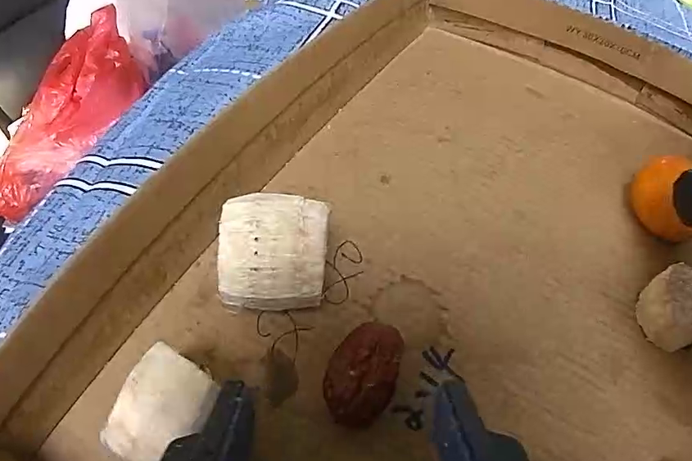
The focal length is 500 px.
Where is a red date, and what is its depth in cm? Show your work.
Location: (368, 358)
Edges: (349, 425), (375, 321)
Apparent span = sqrt((375 - 349)**2 + (425 - 321)**2) = 107 px
True span ~ 3.0 cm
Depth = focal length * true span / apparent span = 500 * 3.0 / 107 = 14.0 cm
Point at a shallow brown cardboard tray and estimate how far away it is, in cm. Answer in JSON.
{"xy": [472, 124], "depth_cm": 21.3}
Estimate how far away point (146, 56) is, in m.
0.613
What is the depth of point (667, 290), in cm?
14.4
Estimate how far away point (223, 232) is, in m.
0.135
